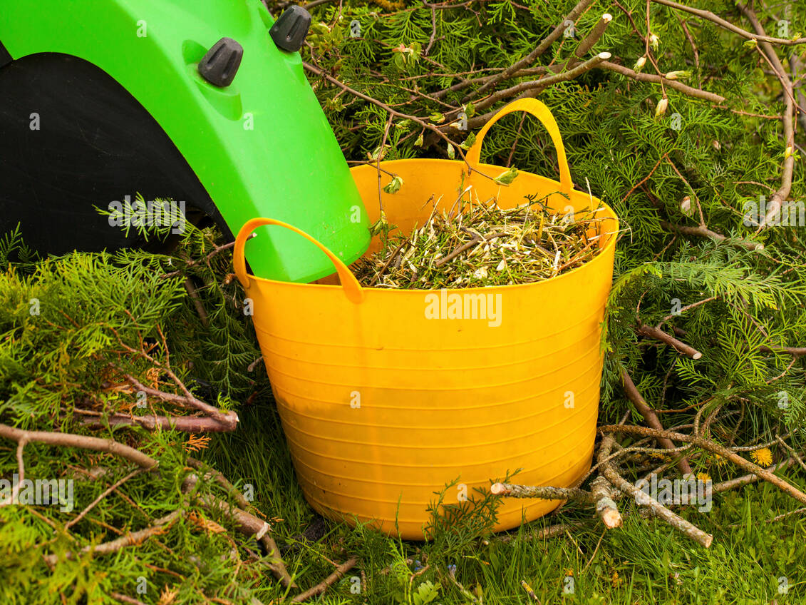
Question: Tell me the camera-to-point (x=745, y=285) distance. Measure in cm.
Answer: About 141 cm from the camera.

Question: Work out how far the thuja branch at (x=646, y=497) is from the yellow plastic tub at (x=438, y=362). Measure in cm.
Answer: Roughly 30 cm.

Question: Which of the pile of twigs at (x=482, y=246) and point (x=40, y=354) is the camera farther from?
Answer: the pile of twigs at (x=482, y=246)

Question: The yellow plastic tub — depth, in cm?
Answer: Close to 132 cm.

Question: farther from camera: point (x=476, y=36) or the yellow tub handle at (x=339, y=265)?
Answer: The farther one is point (x=476, y=36).

